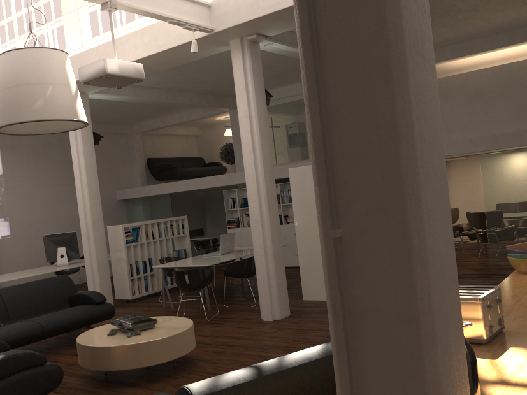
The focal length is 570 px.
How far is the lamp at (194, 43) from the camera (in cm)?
902.8
